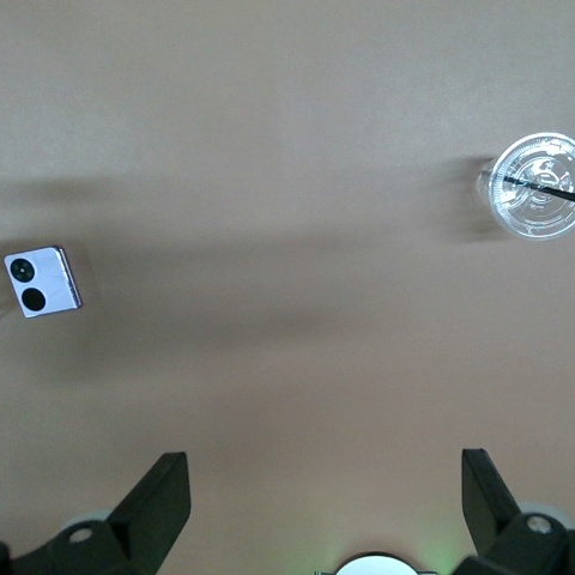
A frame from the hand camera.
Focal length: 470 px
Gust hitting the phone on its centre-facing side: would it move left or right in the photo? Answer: Left.
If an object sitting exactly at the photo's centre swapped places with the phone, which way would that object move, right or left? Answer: Left.
